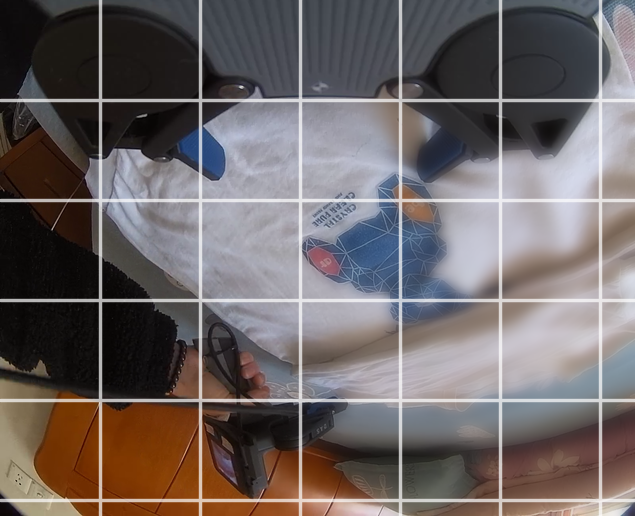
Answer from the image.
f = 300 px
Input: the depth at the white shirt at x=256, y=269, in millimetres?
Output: Maybe 254 mm.
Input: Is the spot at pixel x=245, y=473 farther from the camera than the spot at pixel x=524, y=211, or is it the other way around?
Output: It would be the spot at pixel x=245, y=473.
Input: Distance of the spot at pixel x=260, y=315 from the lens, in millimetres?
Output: 306 mm.
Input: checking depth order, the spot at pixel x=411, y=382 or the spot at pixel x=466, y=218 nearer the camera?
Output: The spot at pixel x=466, y=218 is closest.
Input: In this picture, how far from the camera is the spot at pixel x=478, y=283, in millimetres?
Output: Somewhere near 188 mm.
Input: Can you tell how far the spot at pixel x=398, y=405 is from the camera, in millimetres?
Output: Around 376 mm.
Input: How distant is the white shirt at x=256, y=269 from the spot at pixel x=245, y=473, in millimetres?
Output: Best guess: 215 mm.
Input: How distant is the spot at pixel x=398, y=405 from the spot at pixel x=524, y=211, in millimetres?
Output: Just about 345 mm.
